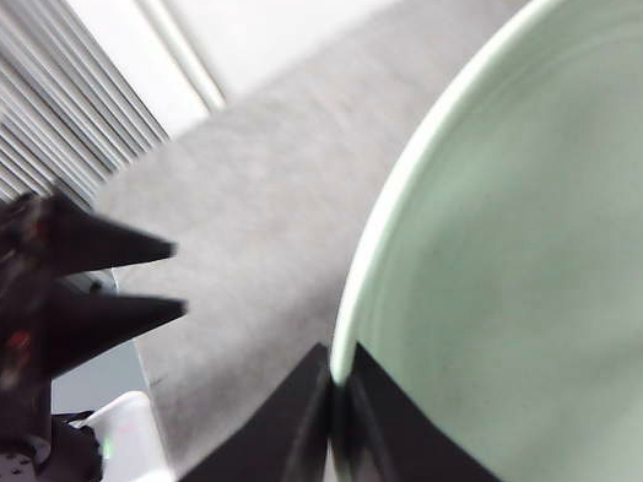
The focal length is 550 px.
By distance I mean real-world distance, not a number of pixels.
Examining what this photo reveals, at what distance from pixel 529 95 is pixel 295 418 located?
0.305 feet

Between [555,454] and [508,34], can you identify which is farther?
[555,454]

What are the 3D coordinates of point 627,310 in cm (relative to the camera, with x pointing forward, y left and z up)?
(17.2, -9.5, -2.2)

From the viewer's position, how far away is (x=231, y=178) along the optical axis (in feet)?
2.165

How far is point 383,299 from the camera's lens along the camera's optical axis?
0.422 feet

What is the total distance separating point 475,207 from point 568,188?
31mm

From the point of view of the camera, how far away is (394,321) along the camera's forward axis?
13.5 centimetres

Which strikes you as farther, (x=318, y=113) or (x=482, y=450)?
(x=318, y=113)

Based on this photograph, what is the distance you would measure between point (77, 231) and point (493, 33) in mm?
531

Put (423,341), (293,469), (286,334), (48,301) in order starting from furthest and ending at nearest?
(286,334) → (48,301) → (423,341) → (293,469)

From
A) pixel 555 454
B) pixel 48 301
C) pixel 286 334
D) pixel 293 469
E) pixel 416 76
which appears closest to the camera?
pixel 293 469

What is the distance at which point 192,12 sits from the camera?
1.440 meters

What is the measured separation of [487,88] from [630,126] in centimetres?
6.1

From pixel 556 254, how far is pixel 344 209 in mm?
415

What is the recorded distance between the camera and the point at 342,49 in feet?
2.373

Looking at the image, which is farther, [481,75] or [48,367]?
[48,367]

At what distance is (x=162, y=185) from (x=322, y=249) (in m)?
0.259

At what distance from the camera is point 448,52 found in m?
0.647

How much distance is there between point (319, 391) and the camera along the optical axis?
9.8 centimetres

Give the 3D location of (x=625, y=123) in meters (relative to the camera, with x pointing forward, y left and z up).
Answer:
(0.147, -0.082, 0.032)

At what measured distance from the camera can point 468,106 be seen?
0.350 ft

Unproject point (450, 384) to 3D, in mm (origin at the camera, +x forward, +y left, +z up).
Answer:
(153, -36, -40)

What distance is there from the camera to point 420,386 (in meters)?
0.146
